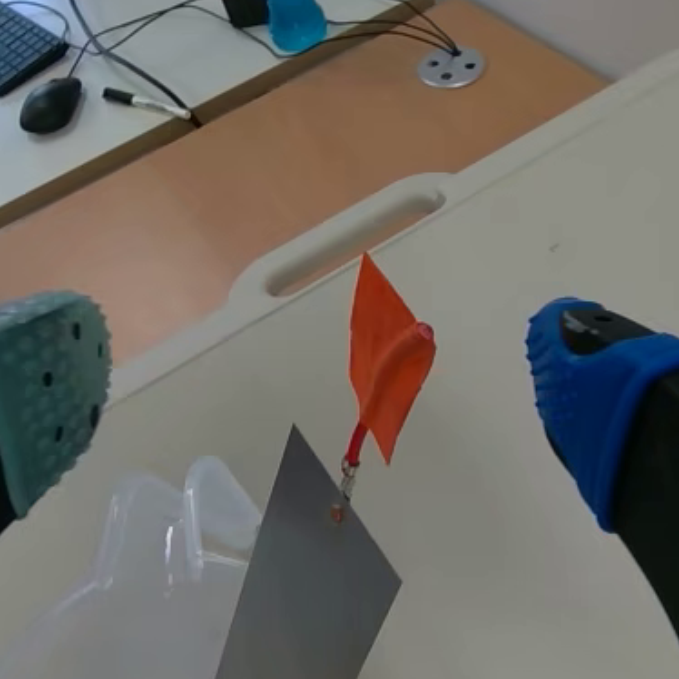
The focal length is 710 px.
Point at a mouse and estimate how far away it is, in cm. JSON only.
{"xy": [49, 106], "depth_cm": 82.9}
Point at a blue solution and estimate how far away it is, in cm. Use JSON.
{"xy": [295, 11], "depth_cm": 82.8}
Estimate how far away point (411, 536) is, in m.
0.264
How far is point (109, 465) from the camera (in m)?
0.299
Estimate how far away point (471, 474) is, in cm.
27.5
